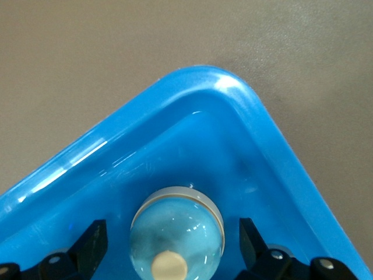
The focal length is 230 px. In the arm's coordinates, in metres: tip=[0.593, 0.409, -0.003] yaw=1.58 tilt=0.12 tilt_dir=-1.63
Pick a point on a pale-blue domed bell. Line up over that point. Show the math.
Pale-blue domed bell: at (181, 248)
Going straight down, the gripper lands at: (172, 223)
Gap right in the image ≈ 0.012 m
Gap up in the image ≈ 0.006 m, ignoring height (the point only appears below the landing spot because of the viewpoint)
Image right, in the arm's axes = (cos(yaw), sin(yaw)) = (cos(1.58), sin(1.58)) = (-0.009, 1.000)
Image up, in the arm's axes = (-sin(yaw), cos(yaw)) = (-1.000, -0.009)
Move = gap right * image right + gap up * image up = 0.012 * (-0.009, 1.000) + 0.006 * (-1.000, -0.009) = (-0.006, 0.012) m
Target = tip + move = (0.593, 0.409) + (-0.006, 0.012) = (0.587, 0.421) m
Distance to move = sqrt((-0.006)^2 + 0.012^2) = 0.013 m
Already lined up (within 0.02 m)? 0.013 < 0.02, so yes
